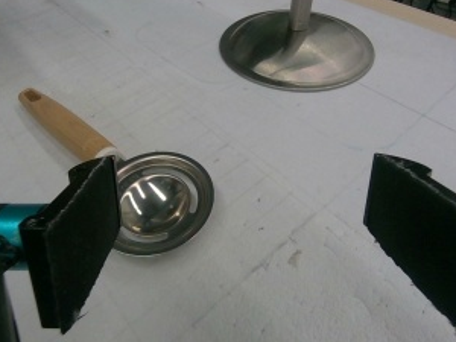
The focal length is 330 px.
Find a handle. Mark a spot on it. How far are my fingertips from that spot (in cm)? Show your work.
Where the fingertips would meet: pixel (234, 180), depth: about 11.2 cm
Handle: pixel (76, 136), depth: about 22.3 cm
Forward = object depth - fingertip depth = 22.3 - 11.2 = 11.1 cm
Right of the fingertips: about -9.7 cm
Down from the fingertips: about -2.3 cm
Distance = sqrt(forward^2 + right^2 + down^2) = sqrt(11.1^2 + (-9.7)^2 + (-2.3)^2) = 14.9 cm
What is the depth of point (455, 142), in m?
0.230
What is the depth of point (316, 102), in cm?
26.5
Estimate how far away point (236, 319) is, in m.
0.159
